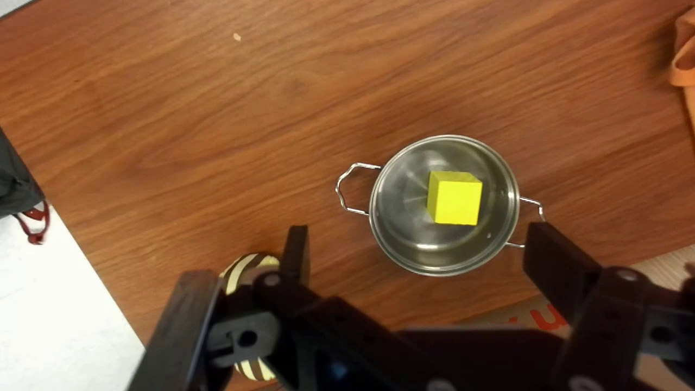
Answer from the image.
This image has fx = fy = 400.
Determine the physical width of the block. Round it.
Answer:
In reality, the block is 4 centimeters wide.
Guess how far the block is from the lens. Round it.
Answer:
The camera sees the block at a depth of 28 centimeters.
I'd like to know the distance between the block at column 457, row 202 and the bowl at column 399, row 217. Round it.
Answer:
Measured in 3D, the distance from the block to the bowl is 5 centimeters.
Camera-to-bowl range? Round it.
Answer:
The distance from the camera to the bowl is 31 centimeters.
